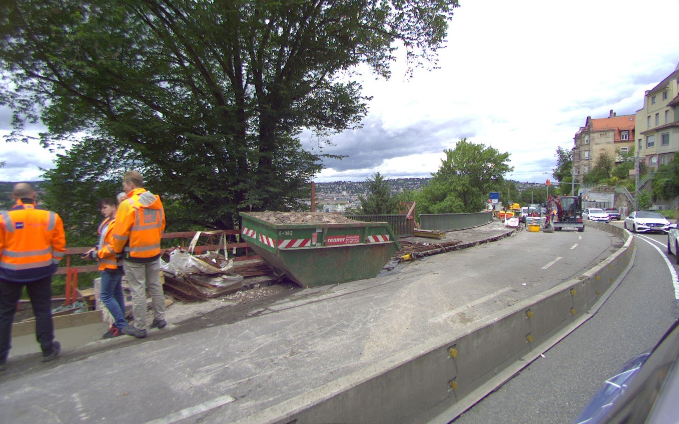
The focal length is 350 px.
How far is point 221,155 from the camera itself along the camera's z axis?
35.1 ft

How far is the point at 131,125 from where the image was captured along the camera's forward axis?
9227 millimetres

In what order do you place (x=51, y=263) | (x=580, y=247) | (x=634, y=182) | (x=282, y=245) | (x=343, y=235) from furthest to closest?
(x=634, y=182) → (x=580, y=247) → (x=343, y=235) → (x=282, y=245) → (x=51, y=263)

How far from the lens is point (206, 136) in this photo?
380 inches

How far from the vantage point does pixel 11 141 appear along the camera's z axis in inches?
362

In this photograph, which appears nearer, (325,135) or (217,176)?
(217,176)

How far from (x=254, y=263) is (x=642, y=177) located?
6088 cm

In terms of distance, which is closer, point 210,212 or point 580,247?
point 210,212

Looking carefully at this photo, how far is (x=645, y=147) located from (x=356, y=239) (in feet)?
249

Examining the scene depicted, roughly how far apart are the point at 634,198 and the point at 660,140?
1041cm

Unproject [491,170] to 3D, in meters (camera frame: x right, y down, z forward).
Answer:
(16.70, -3.90, 37.50)

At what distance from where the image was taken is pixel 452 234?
1840 cm

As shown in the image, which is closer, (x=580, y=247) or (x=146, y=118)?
(x=146, y=118)

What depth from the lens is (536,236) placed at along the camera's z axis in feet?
63.1

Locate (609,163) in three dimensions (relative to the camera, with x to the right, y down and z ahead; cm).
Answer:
(5761, -893, 7365)

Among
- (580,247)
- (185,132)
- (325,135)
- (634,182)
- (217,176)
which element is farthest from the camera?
(634,182)

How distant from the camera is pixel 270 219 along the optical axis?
661cm

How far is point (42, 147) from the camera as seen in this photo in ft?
33.8

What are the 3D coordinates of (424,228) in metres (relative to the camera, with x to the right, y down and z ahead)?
(4.40, 0.99, 17.32)

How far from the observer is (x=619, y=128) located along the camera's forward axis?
7906 cm

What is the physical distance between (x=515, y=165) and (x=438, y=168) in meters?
8.11

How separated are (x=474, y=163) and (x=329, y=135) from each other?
81.5 ft

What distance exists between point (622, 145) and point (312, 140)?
89.7 m
